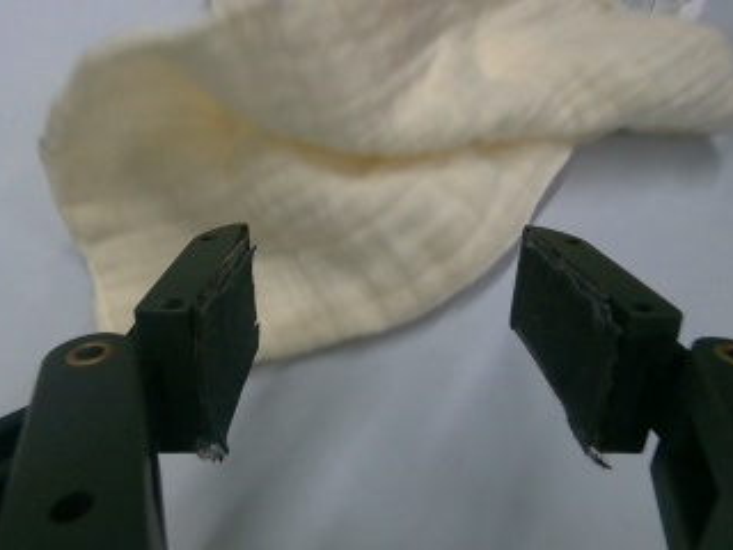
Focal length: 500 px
How far off is the spot at <248, 411> from whoever took this picture?
A: 12.9 centimetres
B: 9.0 centimetres
C: 18.6 centimetres
D: 6.2 centimetres

A

what's the real distance the spot at <450, 342> to the spot at <363, 283>
A: 6.4 centimetres
B: 13.8 centimetres
C: 3.0 centimetres
D: 29.5 centimetres

C

Which one is deeper in the image, the spot at <482, 122> or the spot at <557, 505>?
A: the spot at <482, 122>
B: the spot at <557, 505>

A

Is the spot at <363, 283> or the spot at <727, 205> the nearer one?
A: the spot at <727, 205>
B: the spot at <363, 283>

B

30 centimetres — is the spot at <450, 342> closer than that to the camera?
A: Yes
B: No

A

The spot at <202, 448> is how far from the camera?
A: 11.5 centimetres
B: 26.5 centimetres
C: 7.6 centimetres
D: 17.5 centimetres

C

